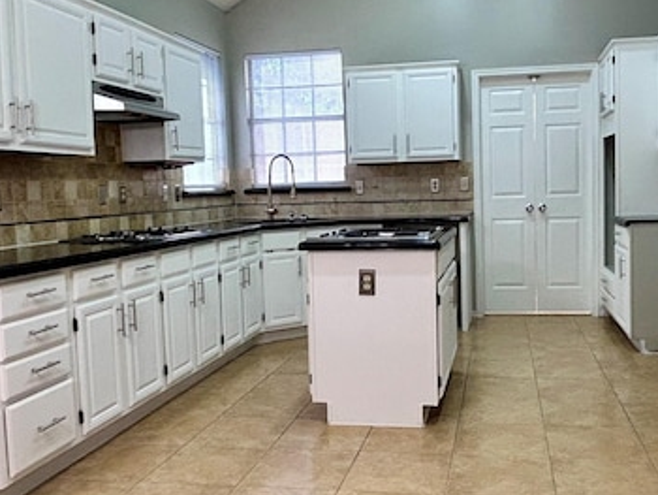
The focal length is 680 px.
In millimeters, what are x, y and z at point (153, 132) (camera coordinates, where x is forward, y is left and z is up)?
(4665, 1156, 764)

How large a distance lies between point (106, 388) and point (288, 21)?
405 centimetres

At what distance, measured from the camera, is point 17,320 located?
2.74 metres

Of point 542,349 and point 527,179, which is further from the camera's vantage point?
point 527,179

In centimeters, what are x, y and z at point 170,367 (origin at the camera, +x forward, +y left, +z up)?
(388, 87, -66)

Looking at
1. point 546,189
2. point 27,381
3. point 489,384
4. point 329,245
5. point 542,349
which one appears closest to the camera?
point 27,381

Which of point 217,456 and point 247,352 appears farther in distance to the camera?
point 247,352

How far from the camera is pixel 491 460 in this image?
9.60 ft

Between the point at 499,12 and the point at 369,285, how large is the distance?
139 inches

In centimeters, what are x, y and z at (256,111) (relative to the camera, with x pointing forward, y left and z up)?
(645, 66, 126)

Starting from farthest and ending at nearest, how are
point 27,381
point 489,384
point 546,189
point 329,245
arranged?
point 546,189
point 489,384
point 329,245
point 27,381

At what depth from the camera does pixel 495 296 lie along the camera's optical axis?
6.07m

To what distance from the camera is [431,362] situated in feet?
11.0

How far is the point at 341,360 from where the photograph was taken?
349cm

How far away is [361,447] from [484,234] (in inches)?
130

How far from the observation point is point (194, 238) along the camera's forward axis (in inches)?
165

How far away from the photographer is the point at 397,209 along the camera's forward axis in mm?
6157

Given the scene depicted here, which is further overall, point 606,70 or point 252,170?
point 252,170

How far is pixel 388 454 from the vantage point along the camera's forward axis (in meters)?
3.07

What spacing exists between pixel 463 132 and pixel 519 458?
3645mm

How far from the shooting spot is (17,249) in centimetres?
349

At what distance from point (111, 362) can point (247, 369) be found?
1435mm

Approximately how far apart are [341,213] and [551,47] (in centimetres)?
234
